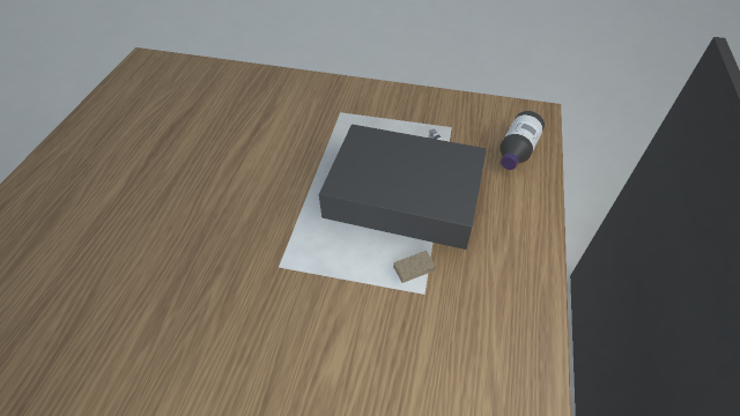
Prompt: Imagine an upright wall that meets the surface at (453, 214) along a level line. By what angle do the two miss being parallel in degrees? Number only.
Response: 90

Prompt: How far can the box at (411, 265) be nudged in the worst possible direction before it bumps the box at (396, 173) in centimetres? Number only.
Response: 2.9

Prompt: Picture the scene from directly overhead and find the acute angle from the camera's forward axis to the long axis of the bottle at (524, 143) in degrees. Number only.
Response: 30

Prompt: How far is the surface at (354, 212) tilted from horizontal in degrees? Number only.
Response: 90

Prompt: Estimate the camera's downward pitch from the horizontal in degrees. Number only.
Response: 50

